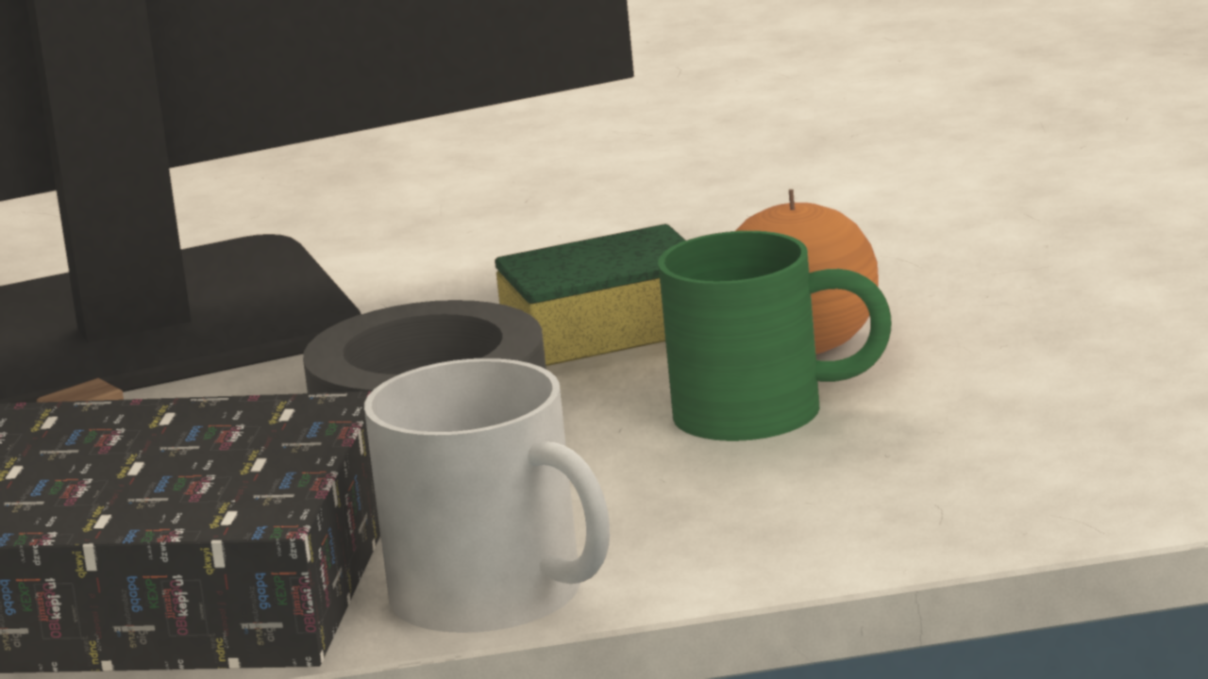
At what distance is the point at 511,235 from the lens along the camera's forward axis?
2015mm

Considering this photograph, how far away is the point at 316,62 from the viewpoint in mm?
1914

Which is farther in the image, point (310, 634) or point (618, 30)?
point (618, 30)

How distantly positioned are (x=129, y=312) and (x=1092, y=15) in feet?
2.30

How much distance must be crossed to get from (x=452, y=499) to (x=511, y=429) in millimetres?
39

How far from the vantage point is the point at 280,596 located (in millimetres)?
1528

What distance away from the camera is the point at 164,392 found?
1845 mm

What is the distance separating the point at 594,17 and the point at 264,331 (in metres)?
0.25

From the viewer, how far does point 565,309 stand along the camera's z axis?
1821 mm

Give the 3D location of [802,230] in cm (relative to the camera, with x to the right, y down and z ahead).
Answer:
(9.6, -5.2, 177.7)

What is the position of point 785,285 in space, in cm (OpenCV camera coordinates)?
(8.4, -2.5, 170.0)

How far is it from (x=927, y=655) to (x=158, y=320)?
1.66 meters

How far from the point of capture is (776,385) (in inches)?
67.42

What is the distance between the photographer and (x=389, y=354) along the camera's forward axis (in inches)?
70.00

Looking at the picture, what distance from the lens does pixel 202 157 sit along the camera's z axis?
1909 millimetres

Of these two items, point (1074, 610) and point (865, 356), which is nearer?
point (1074, 610)

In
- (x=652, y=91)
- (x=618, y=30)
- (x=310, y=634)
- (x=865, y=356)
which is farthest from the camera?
(x=652, y=91)

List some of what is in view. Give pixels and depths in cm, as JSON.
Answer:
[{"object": "sponge", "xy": [591, 291], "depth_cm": 182.3}]
